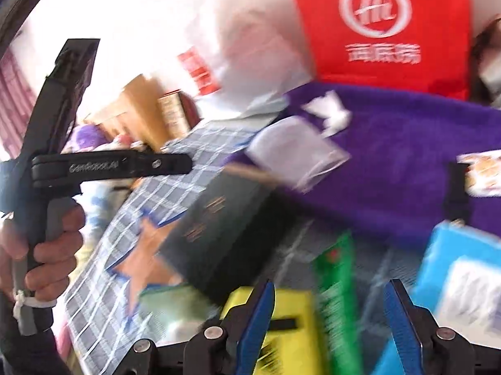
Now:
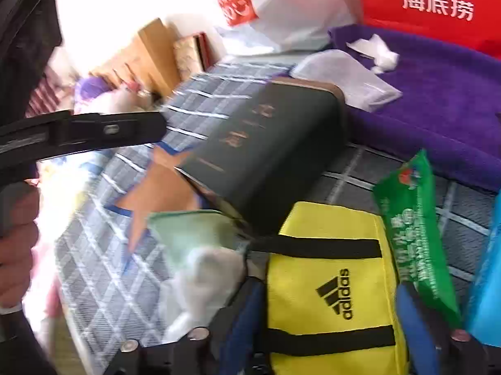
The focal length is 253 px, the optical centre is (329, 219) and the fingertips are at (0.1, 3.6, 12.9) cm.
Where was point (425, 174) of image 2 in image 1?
[346, 255]
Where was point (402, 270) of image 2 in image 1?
[326, 338]
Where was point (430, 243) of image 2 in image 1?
[343, 318]
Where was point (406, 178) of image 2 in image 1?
[332, 258]
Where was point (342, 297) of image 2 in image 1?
[270, 361]
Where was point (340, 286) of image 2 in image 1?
[271, 351]
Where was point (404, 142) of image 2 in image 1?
[339, 217]
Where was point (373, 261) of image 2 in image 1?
[297, 332]
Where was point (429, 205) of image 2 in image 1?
[348, 282]
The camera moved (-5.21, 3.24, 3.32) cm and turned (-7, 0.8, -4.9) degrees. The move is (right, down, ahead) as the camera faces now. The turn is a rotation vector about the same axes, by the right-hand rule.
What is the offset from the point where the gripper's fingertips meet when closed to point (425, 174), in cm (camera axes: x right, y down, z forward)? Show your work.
Match in image 1: (346, 255)
Lens distortion: too large to triangulate
Depth ≈ 14.9 cm
Right of the camera ≈ 6.0 cm
Down from the camera ≈ -2.8 cm
From the fingertips = (right, down, depth) - fingertips = (6.0, -2.8, 14.9) - (0.1, 3.6, 12.9) = (5.9, -6.4, 2.0) cm
Between the fingers? no
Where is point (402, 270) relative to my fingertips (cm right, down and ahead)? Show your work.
Match in image 1: (326, 338)
Lens distortion: small
Corrected for the turn = (326, 338) rotated by (7, -0.8, 4.9) degrees = (314, 301)
Disparity in x = 314 - 402 = -88 px
Pixels from centre = 314 - 329 = -15 px
Depth = (focal length × move right - pixels from centre × move ahead) / disparity = (253 × (-5.21) - (-15) × 3.32) / (-88) = (-1318.13 - (-49.8)) / (-88) = -1268.33 / (-88) = 14.4 cm
Right of the camera ≈ 4.3 cm
Down from the camera ≈ 3.0 cm
From the fingertips = (right, down, depth) - fingertips = (4.3, 3.0, 14.4) - (0.1, 3.6, 12.9) = (4.2, -0.6, 1.5) cm
Between the fingers? no
